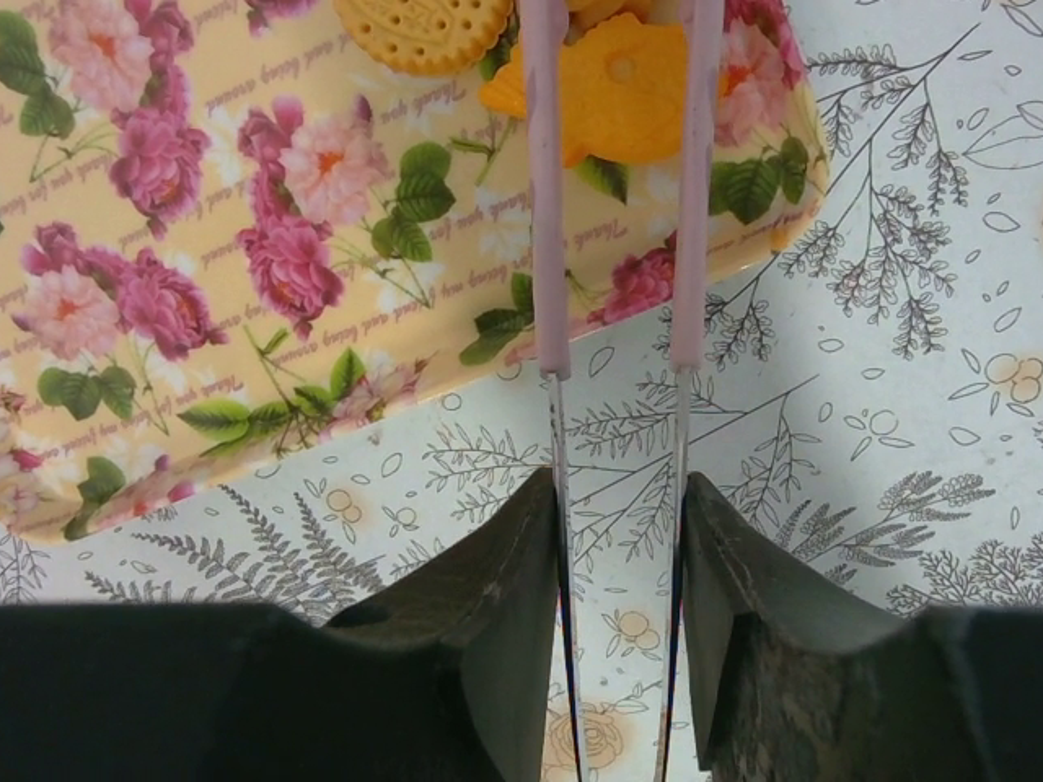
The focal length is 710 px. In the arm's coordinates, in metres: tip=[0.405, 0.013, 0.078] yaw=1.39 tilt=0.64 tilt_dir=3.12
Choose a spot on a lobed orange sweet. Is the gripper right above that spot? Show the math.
Lobed orange sweet: at (618, 98)
Going straight down, the gripper lands at: (650, 402)
Offset right in the image ≈ -0.007 m
Offset up in the image ≈ 0.086 m
Image right, in the arm's axes = (cos(yaw), sin(yaw)) = (cos(1.39), sin(1.39)) = (0.180, 0.984)
Image up, in the arm's axes = (-sin(yaw), cos(yaw)) = (-0.984, 0.180)
Move = offset right * image right + offset up * image up = -0.007 * (0.180, 0.984) + 0.086 * (-0.984, 0.180) = (-0.086, 0.009) m
Target = tip + move = (0.405, 0.013) + (-0.086, 0.009) = (0.319, 0.022) m
Length of the move = sqrt((-0.086)^2 + 0.009^2) = 0.086 m
Lined up (within 0.02 m)? 0.086 >= 0.02, so no
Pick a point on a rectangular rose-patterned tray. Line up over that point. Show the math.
Rectangular rose-patterned tray: at (173, 294)
Going straight down, the gripper lands at: (650, 402)
Offset right in the image ≈ -0.151 m
Offset up in the image ≈ 0.034 m
Image right, in the arm's axes = (cos(yaw), sin(yaw)) = (cos(1.39), sin(1.39)) = (0.180, 0.984)
Image up, in the arm's axes = (-sin(yaw), cos(yaw)) = (-0.984, 0.180)
Move = offset right * image right + offset up * image up = -0.151 * (0.180, 0.984) + 0.034 * (-0.984, 0.180) = (-0.061, -0.142) m
Target = tip + move = (0.405, 0.013) + (-0.061, -0.142) = (0.344, -0.129) m
Length of the move = sqrt((-0.061)^2 + (-0.142)^2) = 0.155 m
Lined up to begin with (within 0.02 m)? 0.155 >= 0.02, so no
